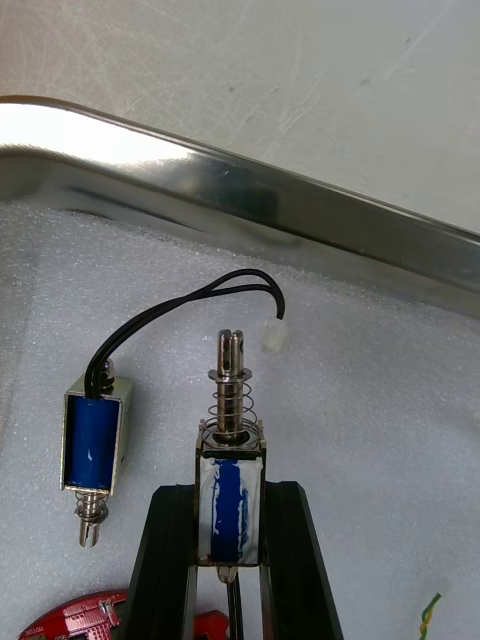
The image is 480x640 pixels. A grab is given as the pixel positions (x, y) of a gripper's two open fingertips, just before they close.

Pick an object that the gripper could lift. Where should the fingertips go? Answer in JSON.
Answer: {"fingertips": [[31, 394], [168, 437]]}

